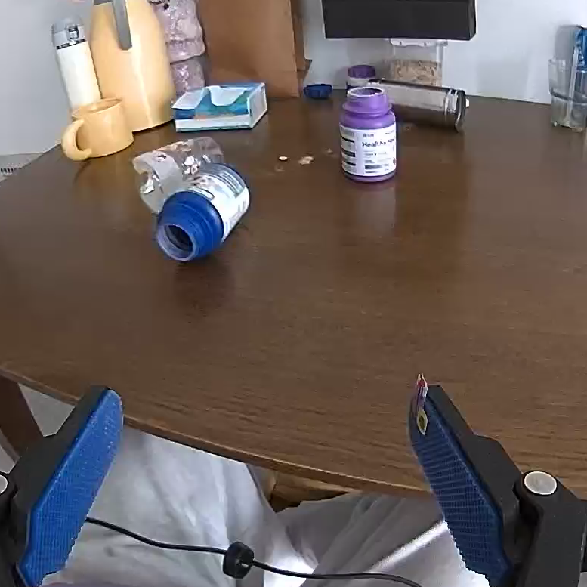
Query: Relative position in the image: is the yellow mug right or left of the purple bottle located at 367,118?
(A) right
(B) left
Result: B
Query: To be placed on the purple bottle, does the brown paper bag located at 249,13 have to go down or up in the frame?
(A) up
(B) down
Result: B
Query: Direction check: does moving the brown paper bag located at 249,13 to the purple bottle mean going left or right in the image?
(A) left
(B) right
Result: B
Query: Seen from the camera, does the yellow mug have to move closer or farther to get over to the blue container located at 199,217?
(A) closer
(B) farther
Result: A
Query: Given the purple bottle, is the blue container located at 199,217 left or right of it in the image?
(A) right
(B) left
Result: B
Query: Does the blue container located at 199,217 measure under 1 in across?
(A) No
(B) Yes
Result: A
